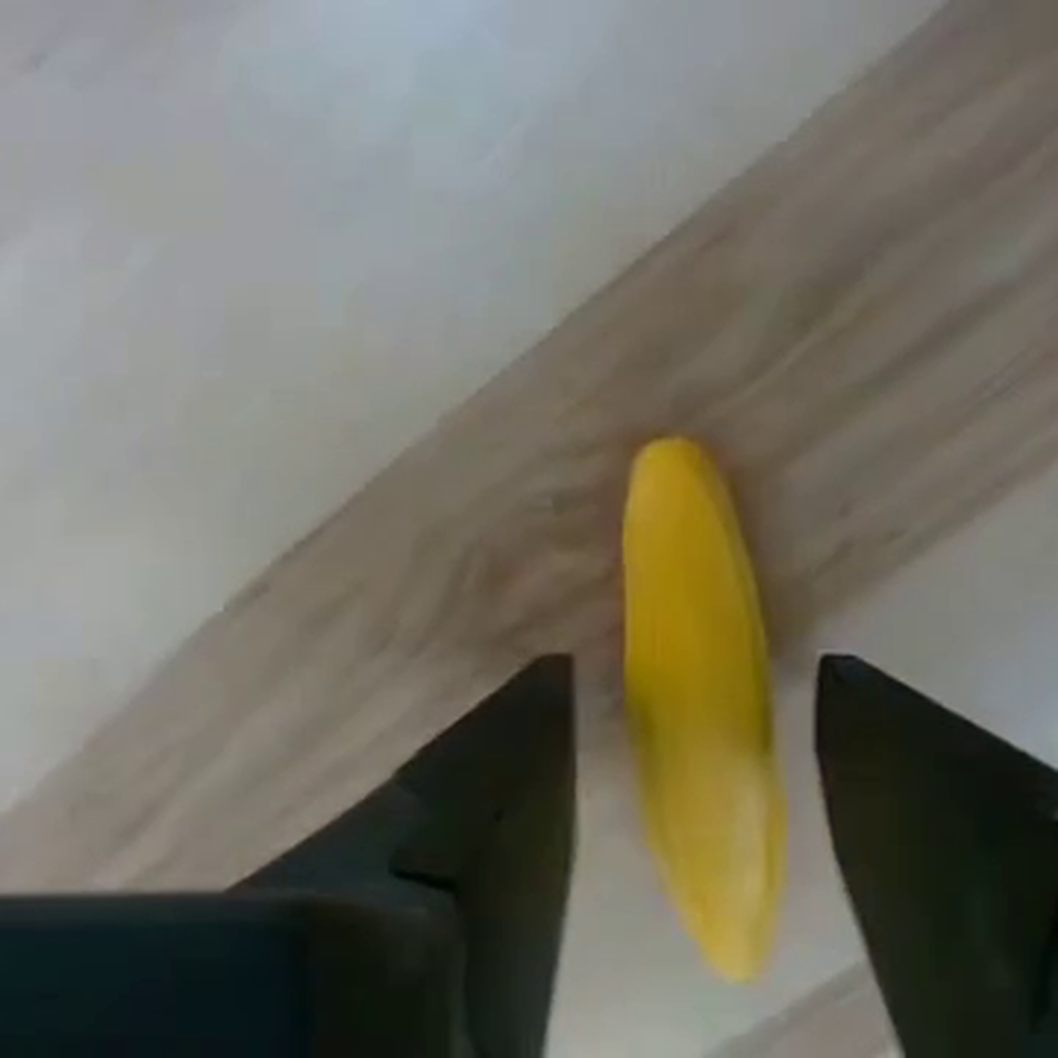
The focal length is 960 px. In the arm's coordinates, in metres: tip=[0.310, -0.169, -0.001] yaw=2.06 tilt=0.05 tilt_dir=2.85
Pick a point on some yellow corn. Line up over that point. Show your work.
Yellow corn: pixel (703, 706)
Spot straight below the gripper: (697, 706)
Error right in the image ≈ 0.000 m
Error up in the image ≈ 0.004 m
Image right, in the arm's axes = (cos(yaw), sin(yaw)) = (cos(2.06), sin(2.06)) = (-0.470, 0.883)
Image up, in the arm's axes = (-sin(yaw), cos(yaw)) = (-0.883, -0.470)
Move = error right * image right + error up * image up = 0.000 * (-0.470, 0.883) + 0.004 * (-0.883, -0.470) = (-0.004, -0.002) m
New position = tip + move = (0.310, -0.169) + (-0.004, -0.002) = (0.306, -0.171) m
Distance to move = sqrt((-0.004)^2 + (-0.002)^2) = 0.004 m
Lined up to begin with (within 0.02 m)? 0.004 < 0.02, so yes
